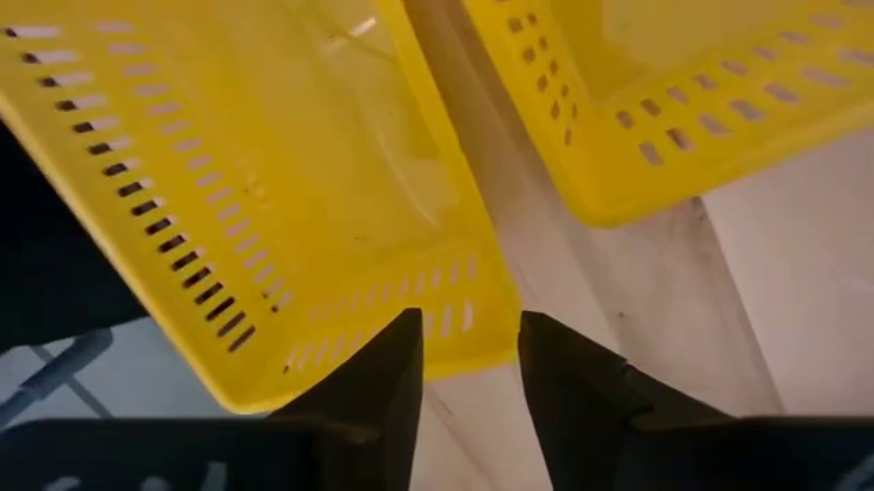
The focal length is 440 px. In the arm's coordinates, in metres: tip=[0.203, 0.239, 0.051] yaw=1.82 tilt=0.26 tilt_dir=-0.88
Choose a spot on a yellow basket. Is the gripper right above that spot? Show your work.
Yellow basket: at (675, 90)
Going straight down, the gripper lands at: (499, 233)
Error right in the image ≈ 0.045 m
Error up in the image ≈ 0.051 m
Image right, in the arm's axes = (cos(yaw), sin(yaw)) = (cos(1.82), sin(1.82)) = (-0.247, 0.969)
Image up, in the arm's axes = (-sin(yaw), cos(yaw)) = (-0.969, -0.247)
Move = error right * image right + error up * image up = 0.045 * (-0.247, 0.969) + 0.051 * (-0.969, -0.247) = (-0.061, 0.031) m
New position = tip + move = (0.203, 0.239) + (-0.061, 0.031) = (0.142, 0.270) m
Distance to move = sqrt((-0.061)^2 + 0.031^2) = 0.068 m
Lined up (within 0.02 m)? 0.068 >= 0.02, so no
